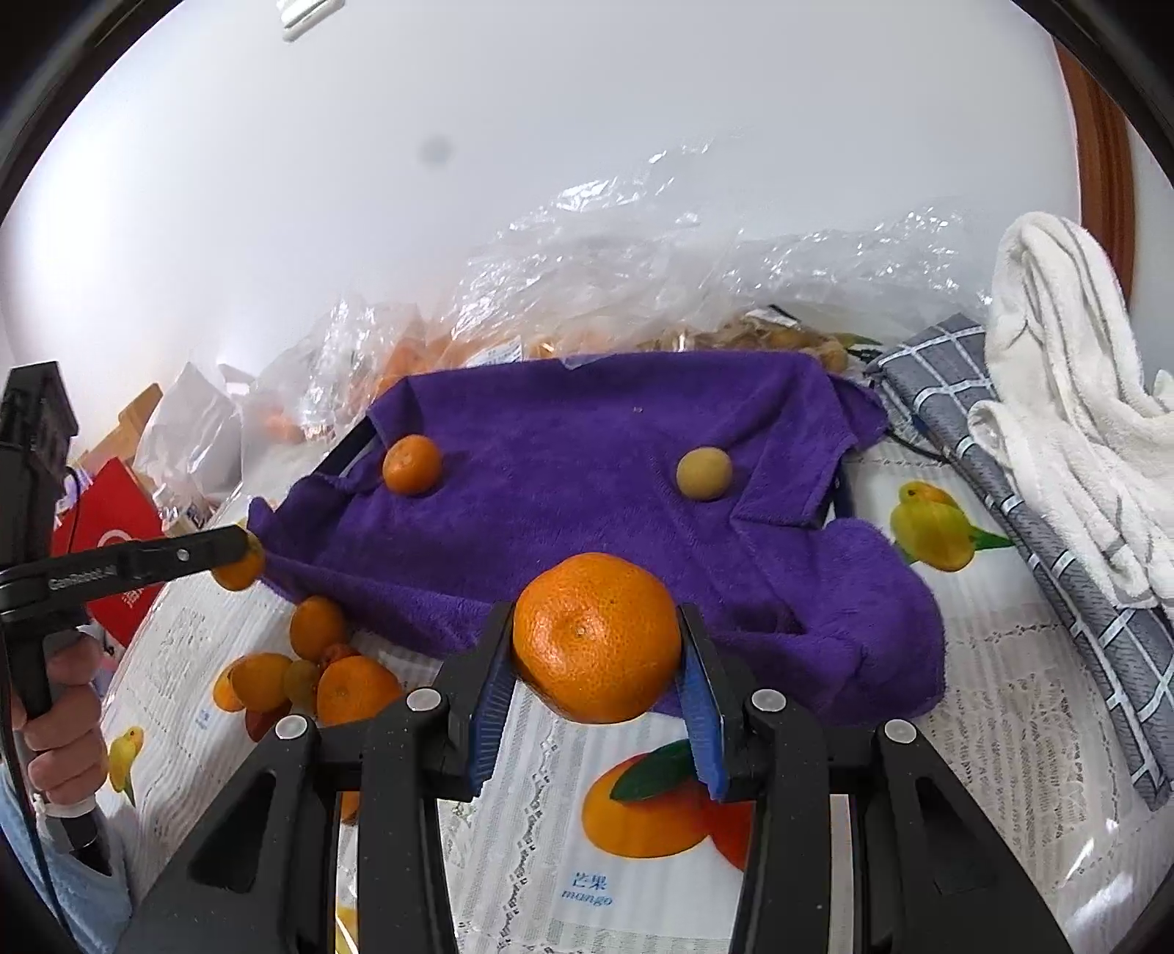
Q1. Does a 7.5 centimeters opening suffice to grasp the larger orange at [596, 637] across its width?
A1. Yes.

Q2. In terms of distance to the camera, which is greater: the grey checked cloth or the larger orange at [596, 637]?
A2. The grey checked cloth is more distant.

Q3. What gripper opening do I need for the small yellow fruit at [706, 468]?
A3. 2.8 centimeters, roughly.

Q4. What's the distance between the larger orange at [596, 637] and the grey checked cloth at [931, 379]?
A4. Approximately 25.5 centimeters.

